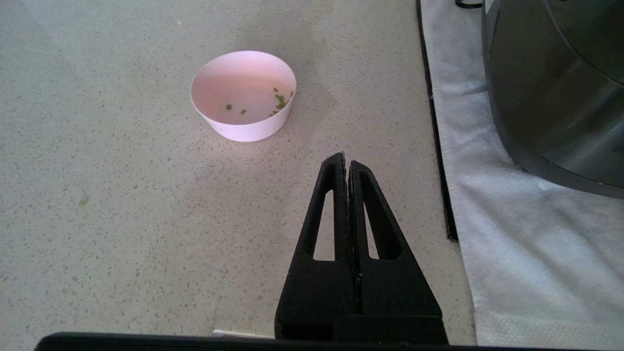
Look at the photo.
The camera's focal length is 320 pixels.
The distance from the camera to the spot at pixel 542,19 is 24.5 cm.
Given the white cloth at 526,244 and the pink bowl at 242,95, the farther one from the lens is the pink bowl.
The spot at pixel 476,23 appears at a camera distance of 46.0 cm.
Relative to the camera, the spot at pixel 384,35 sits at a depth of 46.6 cm.
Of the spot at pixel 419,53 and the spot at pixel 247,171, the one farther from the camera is the spot at pixel 419,53.
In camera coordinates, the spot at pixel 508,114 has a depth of 29.2 cm.
